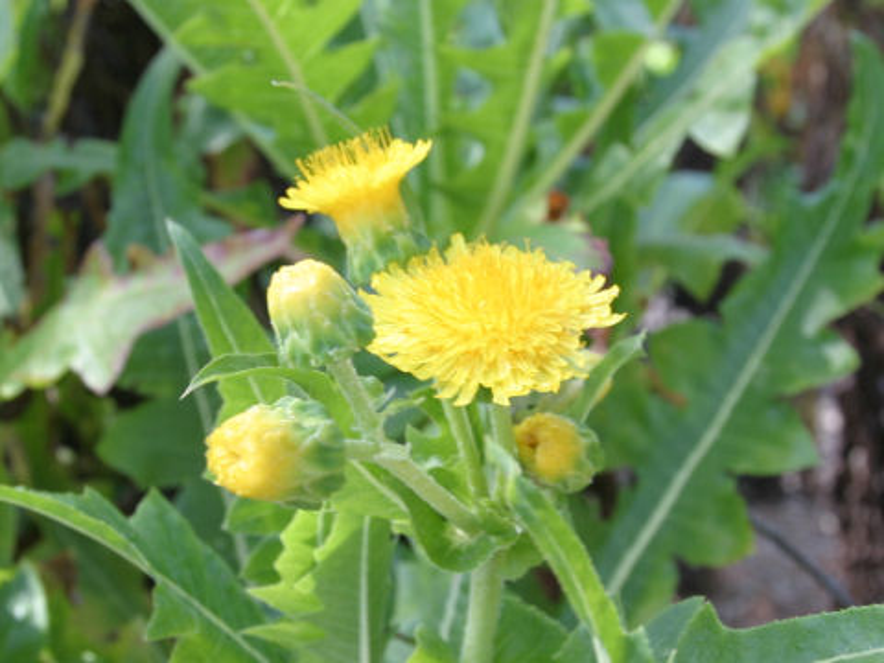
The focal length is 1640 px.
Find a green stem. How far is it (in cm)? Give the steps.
Position in the image: (395, 452)
Edge pixels: (328, 365), (470, 533)
Size in pixels = sqrt((470 - 328)**2 + (533 - 365)**2) = 220 px
True size ~ 3.6 cm
Depth = focal length * true size / size in pixels = 1640 * 3.6 / 220 = 26.8 cm
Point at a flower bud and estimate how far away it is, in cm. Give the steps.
Position in the image: (279, 453)
Edge pixels: (207, 450), (343, 455)
Size in pixels = sqrt((343 - 207)**2 + (455 - 450)**2) = 136 px
True size ~ 2.2 cm
Depth = focal length * true size / size in pixels = 1640 * 2.2 / 136 = 26.5 cm
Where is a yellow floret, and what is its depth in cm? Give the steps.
Position in the image: (488, 319)
Edge pixels: (374, 317), (617, 321)
Size in pixels = sqrt((617 - 374)**2 + (321 - 317)**2) = 243 px
True size ~ 4.1 cm
Depth = focal length * true size / size in pixels = 1640 * 4.1 / 243 = 27.7 cm
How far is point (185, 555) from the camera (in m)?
0.32
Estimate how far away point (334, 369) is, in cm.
26.8
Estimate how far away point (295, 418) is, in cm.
26.3
